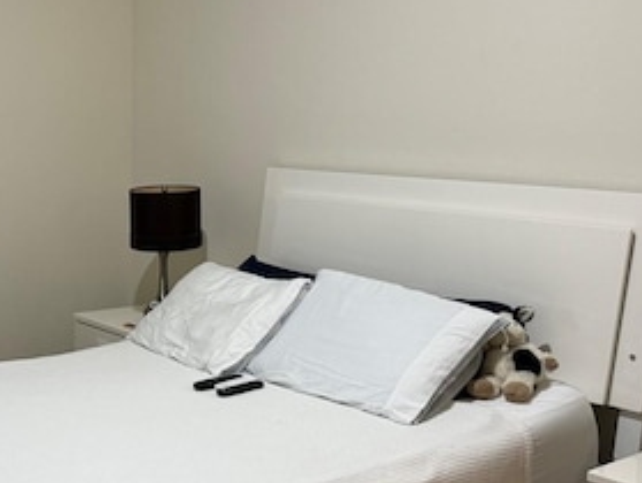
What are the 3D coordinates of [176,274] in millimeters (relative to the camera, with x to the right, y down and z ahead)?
(-615, 141, 4308)

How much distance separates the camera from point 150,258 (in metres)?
4.38

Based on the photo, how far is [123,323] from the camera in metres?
3.80

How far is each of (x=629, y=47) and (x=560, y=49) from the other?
20 centimetres

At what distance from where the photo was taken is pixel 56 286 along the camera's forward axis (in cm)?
423

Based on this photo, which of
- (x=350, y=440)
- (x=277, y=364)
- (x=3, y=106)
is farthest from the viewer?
(x=3, y=106)

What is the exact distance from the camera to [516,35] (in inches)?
122

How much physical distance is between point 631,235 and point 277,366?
0.99 metres

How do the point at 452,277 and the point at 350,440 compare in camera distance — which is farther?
the point at 452,277

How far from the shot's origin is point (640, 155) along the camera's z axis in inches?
113

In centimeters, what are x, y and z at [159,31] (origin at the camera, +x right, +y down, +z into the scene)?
(-67, -87, 424)

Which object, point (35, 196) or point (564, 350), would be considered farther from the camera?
point (35, 196)

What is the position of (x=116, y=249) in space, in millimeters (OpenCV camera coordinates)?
(-899, 33, 4427)

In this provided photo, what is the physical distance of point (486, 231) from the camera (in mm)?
3071

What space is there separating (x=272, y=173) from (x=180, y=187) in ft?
1.80

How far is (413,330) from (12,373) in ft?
3.75

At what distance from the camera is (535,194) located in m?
3.02

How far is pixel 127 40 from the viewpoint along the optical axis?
4.37 metres

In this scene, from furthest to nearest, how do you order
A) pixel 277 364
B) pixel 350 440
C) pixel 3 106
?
1. pixel 3 106
2. pixel 277 364
3. pixel 350 440

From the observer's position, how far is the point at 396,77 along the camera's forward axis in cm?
341

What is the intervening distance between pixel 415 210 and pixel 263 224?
701 millimetres

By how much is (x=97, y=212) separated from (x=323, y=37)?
4.40 feet

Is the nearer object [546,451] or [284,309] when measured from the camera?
[546,451]
